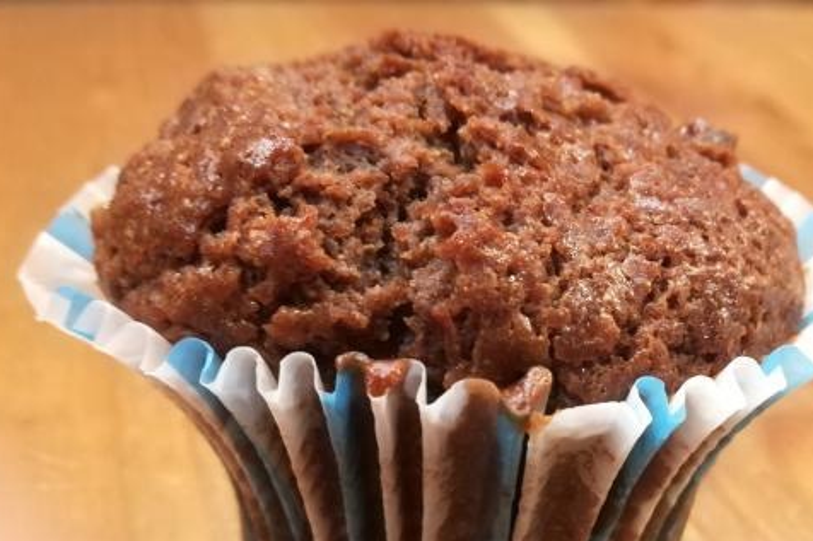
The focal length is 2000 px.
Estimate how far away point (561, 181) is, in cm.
19.0
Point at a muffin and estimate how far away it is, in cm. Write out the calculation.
Location: (451, 222)
Opposite edges: (118, 191), (800, 263)
Size in the image = √((800 − 118)² + (263 − 191)²) = 686 px
True size ≈ 6.4 cm
Distance = focal length × true size / size in the image = 2000 × 6.4 / 686 = 18.7 cm
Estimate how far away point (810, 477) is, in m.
0.250
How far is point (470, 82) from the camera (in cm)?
20.0
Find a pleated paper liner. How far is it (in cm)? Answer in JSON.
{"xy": [451, 442], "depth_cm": 18.2}
